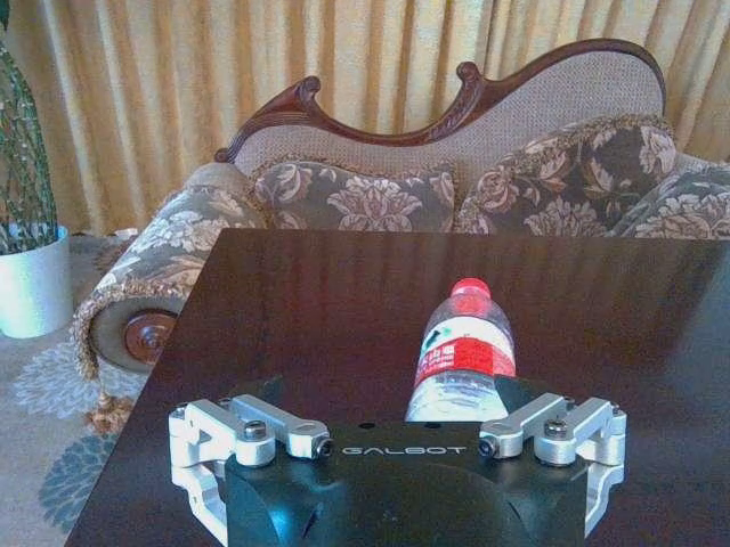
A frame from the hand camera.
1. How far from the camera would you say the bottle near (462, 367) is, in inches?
~9.8 inches
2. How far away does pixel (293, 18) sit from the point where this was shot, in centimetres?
~187.3 centimetres
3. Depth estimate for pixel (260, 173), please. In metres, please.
~1.408 metres
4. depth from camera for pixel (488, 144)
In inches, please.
~63.9 inches
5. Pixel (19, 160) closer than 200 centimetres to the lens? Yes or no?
Yes
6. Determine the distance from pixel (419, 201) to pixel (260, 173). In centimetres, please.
~52.0 centimetres
